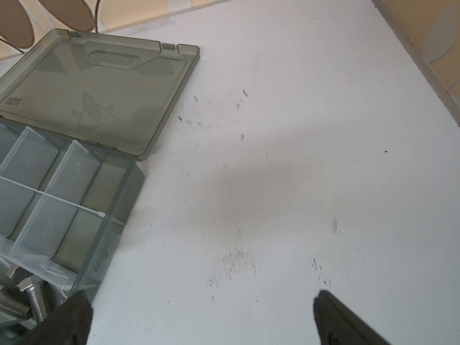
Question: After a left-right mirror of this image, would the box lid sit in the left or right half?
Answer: Right.

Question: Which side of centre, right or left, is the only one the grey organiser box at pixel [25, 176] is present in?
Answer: Left.

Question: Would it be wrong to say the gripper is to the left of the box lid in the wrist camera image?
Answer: Yes.

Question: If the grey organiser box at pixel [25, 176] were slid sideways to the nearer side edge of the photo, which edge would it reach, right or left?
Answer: Left.

